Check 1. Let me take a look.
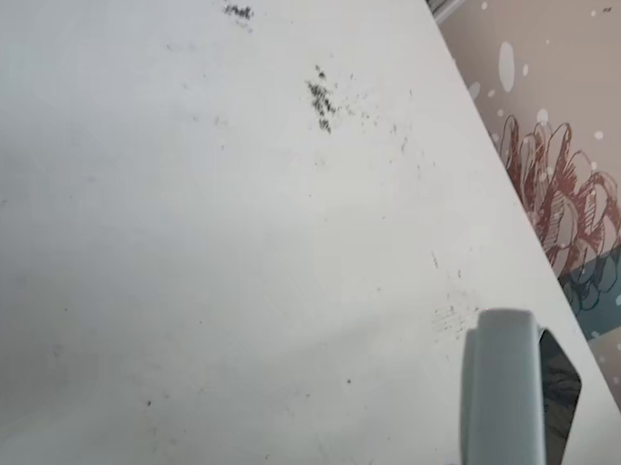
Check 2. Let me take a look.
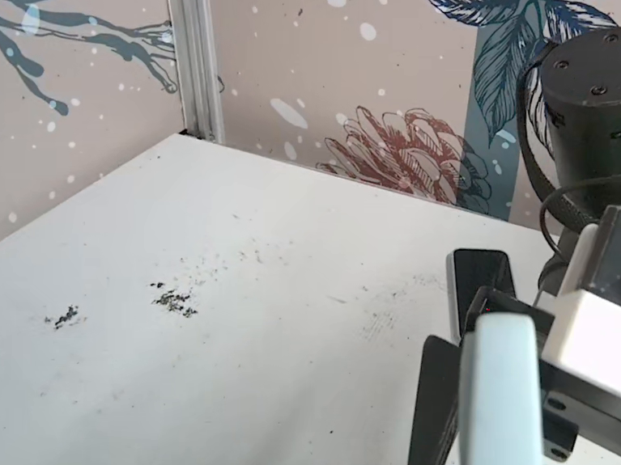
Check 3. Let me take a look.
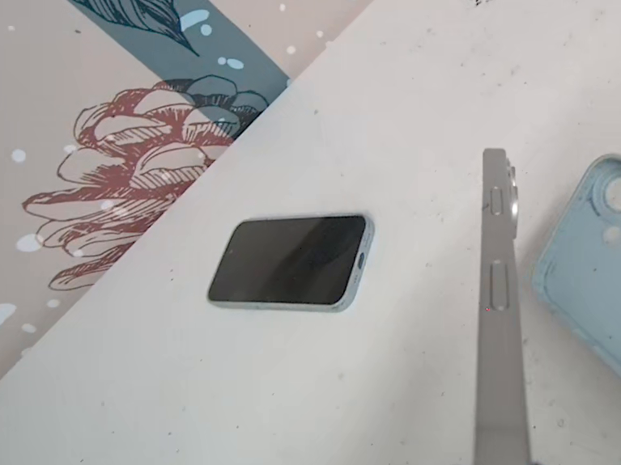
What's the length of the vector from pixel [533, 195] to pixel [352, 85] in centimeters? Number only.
25.4
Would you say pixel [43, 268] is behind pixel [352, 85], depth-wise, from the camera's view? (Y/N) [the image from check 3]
Y
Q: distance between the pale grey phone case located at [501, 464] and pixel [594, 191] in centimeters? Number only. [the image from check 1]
65.0
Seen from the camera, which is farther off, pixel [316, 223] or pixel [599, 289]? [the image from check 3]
pixel [316, 223]
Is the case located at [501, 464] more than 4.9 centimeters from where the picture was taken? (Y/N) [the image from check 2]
Y
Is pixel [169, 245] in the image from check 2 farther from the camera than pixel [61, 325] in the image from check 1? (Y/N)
Y
